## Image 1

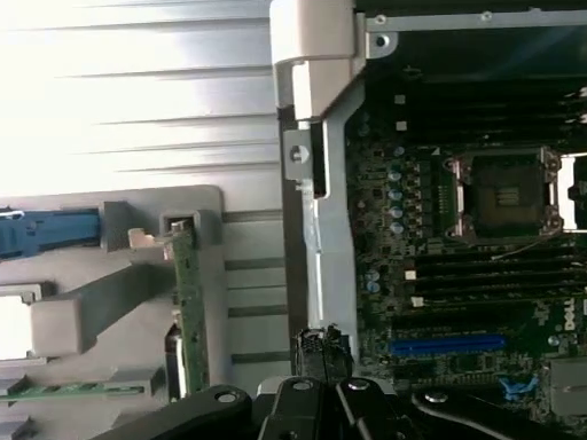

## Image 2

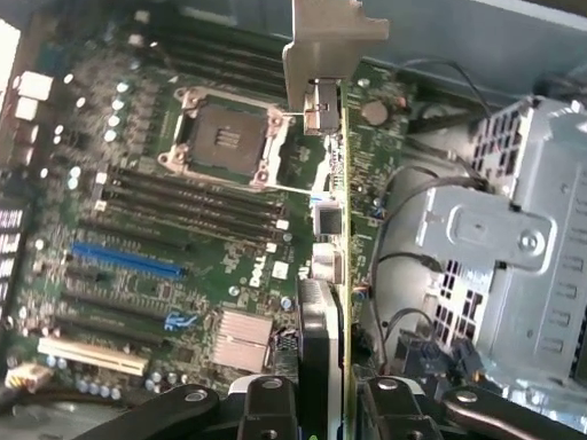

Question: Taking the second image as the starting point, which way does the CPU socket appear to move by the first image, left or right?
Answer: Right.

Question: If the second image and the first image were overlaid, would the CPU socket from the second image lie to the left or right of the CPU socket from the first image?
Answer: Left.

